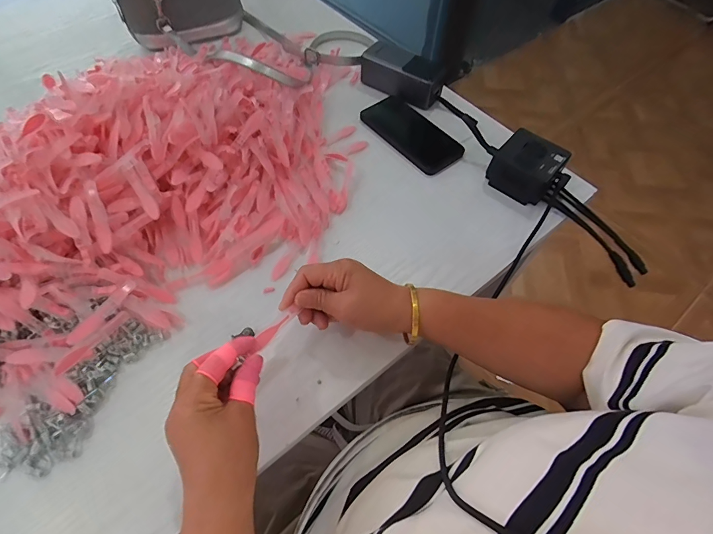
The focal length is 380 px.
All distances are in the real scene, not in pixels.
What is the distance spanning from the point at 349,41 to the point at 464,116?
271 millimetres

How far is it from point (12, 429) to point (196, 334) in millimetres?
173

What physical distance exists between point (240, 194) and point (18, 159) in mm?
235

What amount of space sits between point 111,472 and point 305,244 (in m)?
0.291

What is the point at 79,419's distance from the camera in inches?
14.07

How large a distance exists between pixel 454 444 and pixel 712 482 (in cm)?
17.2

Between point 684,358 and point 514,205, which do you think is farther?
point 514,205

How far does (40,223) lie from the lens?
1.260 feet

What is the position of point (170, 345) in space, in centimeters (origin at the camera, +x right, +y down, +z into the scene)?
(-19.6, 8.4, 40.4)

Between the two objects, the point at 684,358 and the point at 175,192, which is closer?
the point at 684,358

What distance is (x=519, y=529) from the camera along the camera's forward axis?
21.7 cm

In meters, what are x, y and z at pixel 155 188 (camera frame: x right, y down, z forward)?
(-0.227, -0.088, 0.430)

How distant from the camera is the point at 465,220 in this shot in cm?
50.8

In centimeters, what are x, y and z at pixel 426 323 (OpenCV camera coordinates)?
(6.8, 5.5, 37.0)

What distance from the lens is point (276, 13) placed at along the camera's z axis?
80.2 centimetres

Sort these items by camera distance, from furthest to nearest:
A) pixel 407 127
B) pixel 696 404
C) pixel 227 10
pixel 227 10 > pixel 407 127 > pixel 696 404

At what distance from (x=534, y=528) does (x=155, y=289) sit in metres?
0.404

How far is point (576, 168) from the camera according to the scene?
1689 millimetres

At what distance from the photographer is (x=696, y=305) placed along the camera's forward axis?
141.9 cm

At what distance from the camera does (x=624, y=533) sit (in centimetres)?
19.6

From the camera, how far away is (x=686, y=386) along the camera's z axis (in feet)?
0.807

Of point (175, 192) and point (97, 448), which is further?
point (175, 192)

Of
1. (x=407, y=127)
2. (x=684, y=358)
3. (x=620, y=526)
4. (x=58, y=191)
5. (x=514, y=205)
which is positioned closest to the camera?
(x=620, y=526)
